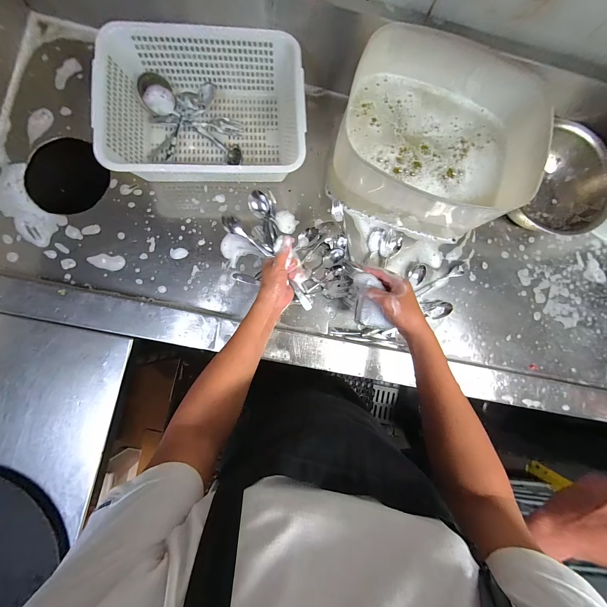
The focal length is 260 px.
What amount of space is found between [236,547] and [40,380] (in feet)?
1.907

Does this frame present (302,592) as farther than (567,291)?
No

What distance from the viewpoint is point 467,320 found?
64.7 cm

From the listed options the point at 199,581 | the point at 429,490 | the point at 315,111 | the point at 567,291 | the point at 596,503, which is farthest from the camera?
the point at 567,291

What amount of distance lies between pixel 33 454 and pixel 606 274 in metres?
1.389

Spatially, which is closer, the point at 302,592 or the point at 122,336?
the point at 302,592

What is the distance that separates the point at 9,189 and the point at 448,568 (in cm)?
94.0

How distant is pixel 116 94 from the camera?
53.3 centimetres

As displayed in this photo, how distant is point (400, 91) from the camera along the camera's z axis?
58.0cm

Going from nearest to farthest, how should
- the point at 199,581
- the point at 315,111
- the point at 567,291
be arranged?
the point at 199,581 → the point at 315,111 → the point at 567,291

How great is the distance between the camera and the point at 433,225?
0.639 m

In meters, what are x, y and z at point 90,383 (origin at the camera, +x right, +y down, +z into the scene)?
(-0.436, 0.164, 0.543)

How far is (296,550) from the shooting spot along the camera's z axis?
202mm

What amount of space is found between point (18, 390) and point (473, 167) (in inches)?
41.40

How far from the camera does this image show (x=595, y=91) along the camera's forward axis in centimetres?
68.3

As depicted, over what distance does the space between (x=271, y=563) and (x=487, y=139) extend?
805 mm

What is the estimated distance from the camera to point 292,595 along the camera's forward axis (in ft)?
0.576

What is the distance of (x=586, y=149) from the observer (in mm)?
634

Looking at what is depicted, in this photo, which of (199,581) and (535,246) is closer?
(199,581)

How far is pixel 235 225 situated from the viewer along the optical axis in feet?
1.691

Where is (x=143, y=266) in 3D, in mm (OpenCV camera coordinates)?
(-355, -82, 588)

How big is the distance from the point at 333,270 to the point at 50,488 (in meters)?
0.716

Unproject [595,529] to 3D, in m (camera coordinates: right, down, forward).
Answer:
(0.430, 0.332, 0.390)
